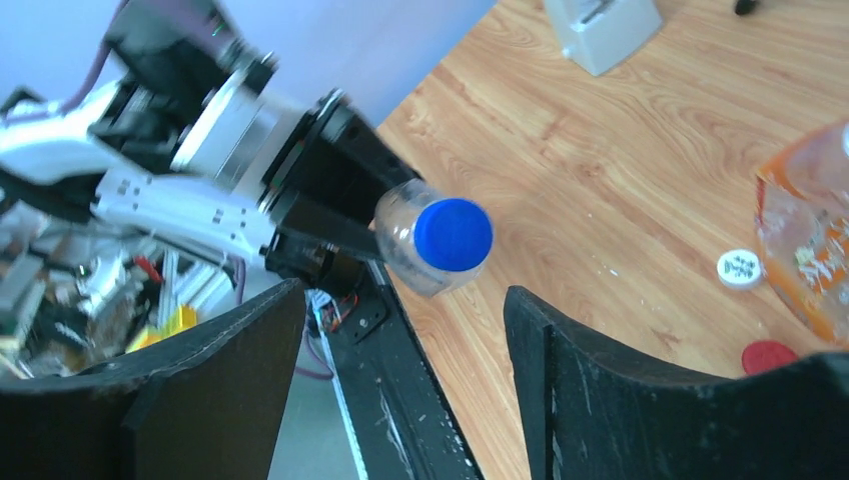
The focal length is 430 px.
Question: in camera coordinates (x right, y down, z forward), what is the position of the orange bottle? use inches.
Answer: [9.3, -0.2, 10.2]

